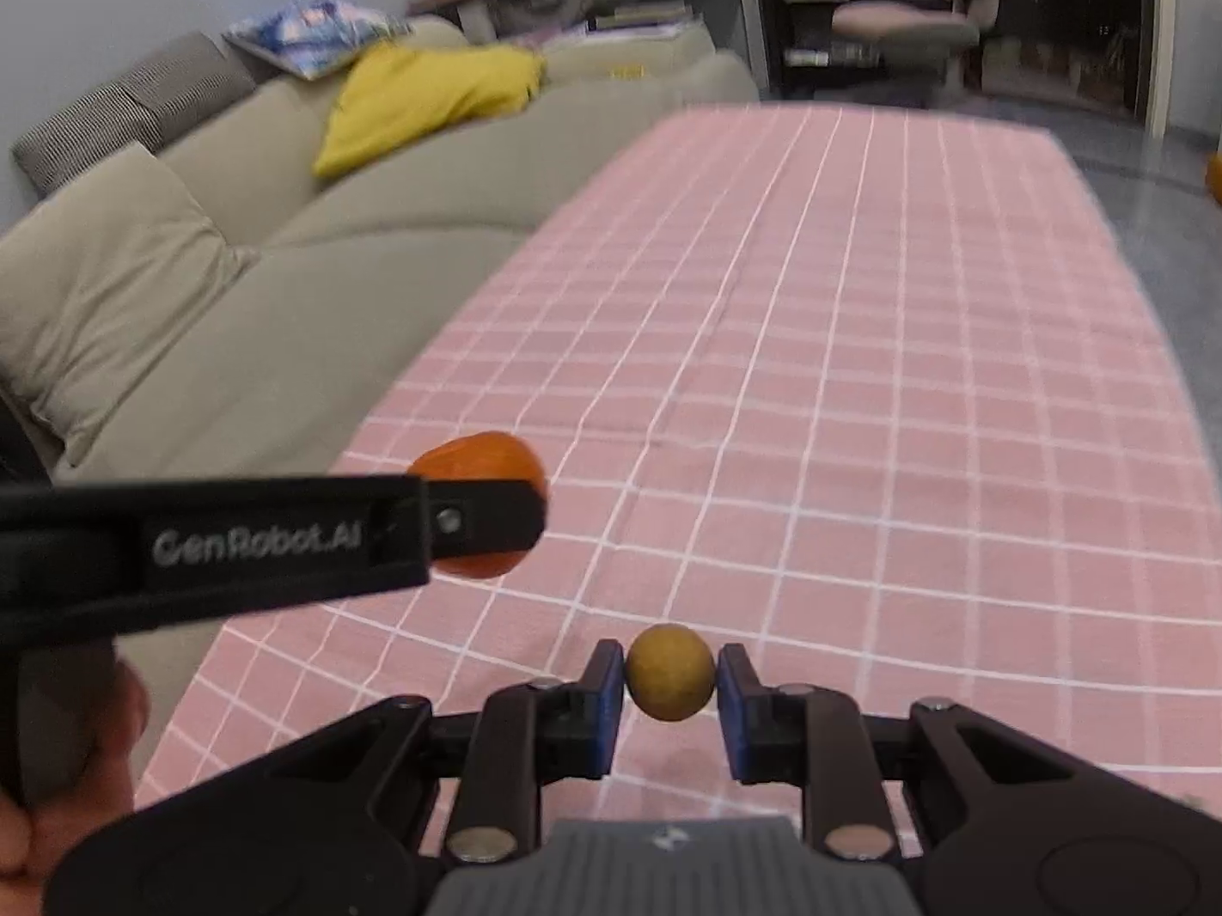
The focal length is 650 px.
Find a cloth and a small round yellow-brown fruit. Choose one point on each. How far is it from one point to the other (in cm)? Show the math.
Cloth: at (897, 410), depth: about 36.2 cm
Small round yellow-brown fruit: at (671, 672), depth: about 13.5 cm
Gap across the image: about 16.2 cm
Depth gap = 36.2 - 13.5 = 22.7 cm
Straight-line distance = sqrt(gap across the image^2 + depth gap^2) = sqrt(16.2^2 + 22.7^2) = 27.9 cm
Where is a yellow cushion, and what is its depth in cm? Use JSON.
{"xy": [424, 100], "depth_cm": 99.6}
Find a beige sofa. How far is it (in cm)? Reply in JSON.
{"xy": [210, 290], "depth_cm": 71.6}
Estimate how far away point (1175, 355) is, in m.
0.927
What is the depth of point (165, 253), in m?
0.667
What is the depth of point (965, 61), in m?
1.637
